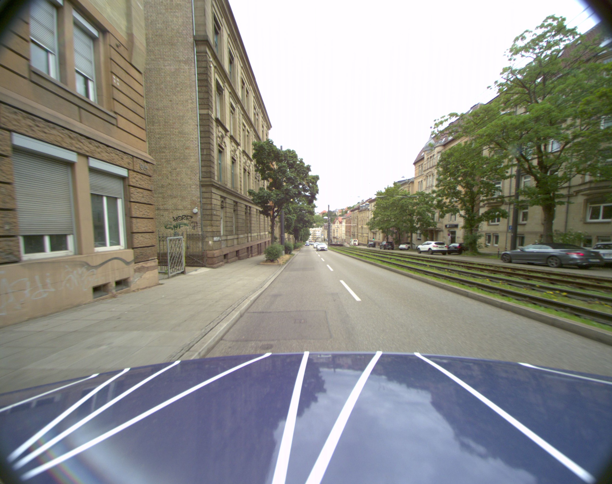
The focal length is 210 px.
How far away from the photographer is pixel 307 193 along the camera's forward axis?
45.3ft

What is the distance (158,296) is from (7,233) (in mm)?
3287

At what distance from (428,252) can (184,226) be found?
25079 mm

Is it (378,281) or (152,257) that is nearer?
(152,257)

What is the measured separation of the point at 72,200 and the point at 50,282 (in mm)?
1772

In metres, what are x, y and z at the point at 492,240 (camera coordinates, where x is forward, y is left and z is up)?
(27.06, -23.31, 0.45)

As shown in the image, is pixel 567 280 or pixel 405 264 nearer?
pixel 567 280

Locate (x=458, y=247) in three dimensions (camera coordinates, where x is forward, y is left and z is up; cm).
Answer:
(2496, -1761, -30)

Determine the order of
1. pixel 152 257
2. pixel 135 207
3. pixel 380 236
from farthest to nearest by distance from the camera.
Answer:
pixel 380 236
pixel 152 257
pixel 135 207

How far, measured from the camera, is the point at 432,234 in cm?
4055

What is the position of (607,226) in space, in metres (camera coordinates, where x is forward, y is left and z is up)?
(16.68, -23.35, 1.42)

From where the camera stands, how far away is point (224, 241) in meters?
13.8

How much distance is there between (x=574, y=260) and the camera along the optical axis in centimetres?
1112

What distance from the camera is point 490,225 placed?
27486mm

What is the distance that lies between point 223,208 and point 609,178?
25522 millimetres

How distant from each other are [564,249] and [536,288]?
794 centimetres

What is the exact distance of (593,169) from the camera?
14.1 metres

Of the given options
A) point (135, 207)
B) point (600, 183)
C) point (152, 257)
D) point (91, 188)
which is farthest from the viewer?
point (600, 183)

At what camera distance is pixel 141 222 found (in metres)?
6.57

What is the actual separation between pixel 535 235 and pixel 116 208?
108ft

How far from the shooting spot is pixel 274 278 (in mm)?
9853

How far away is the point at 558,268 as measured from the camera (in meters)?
12.8

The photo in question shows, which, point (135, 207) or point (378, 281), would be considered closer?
point (135, 207)
